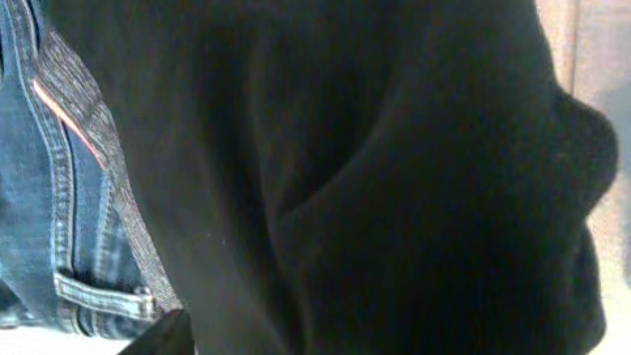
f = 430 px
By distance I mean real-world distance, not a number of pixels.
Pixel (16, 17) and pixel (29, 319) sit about 16 cm from each other.
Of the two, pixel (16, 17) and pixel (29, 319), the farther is pixel (29, 319).
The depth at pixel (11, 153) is 20 cm.
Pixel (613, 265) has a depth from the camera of 21 cm.
